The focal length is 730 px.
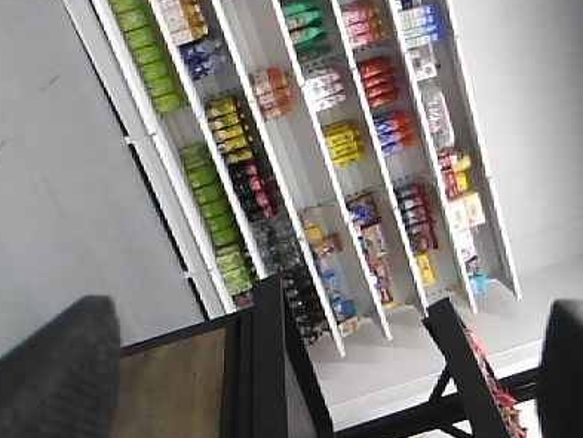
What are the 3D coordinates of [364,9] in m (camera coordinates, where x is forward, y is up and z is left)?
(3.859, 1.127, -0.389)

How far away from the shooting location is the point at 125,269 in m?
3.436

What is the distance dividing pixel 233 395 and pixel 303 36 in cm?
223.4

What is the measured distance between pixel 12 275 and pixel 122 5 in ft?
6.446

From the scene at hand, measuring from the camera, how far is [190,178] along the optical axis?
438.5 cm

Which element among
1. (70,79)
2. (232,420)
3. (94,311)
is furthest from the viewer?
(70,79)

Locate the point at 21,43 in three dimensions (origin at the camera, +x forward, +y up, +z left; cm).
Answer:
(301.5, 71.2, 108.9)

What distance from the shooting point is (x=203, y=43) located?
395.4cm

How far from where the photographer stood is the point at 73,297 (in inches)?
110.02

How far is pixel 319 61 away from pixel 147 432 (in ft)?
7.915

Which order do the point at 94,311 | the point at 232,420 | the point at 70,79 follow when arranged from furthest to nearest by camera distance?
1. the point at 70,79
2. the point at 232,420
3. the point at 94,311

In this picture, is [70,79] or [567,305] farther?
[70,79]

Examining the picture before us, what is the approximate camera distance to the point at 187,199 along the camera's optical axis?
14.093ft

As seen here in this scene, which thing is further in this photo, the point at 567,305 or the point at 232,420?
the point at 232,420

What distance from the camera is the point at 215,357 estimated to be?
2.493 metres

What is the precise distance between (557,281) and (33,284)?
364.6cm

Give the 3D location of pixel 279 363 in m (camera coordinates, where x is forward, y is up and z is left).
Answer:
(2.235, -0.427, 0.033)

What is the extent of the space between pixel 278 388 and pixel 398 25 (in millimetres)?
2336

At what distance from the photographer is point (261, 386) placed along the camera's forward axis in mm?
2174

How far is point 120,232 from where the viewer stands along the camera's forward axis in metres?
3.513

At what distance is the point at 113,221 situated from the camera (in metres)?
3.461

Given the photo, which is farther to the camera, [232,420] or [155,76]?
[155,76]

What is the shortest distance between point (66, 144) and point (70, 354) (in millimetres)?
3231
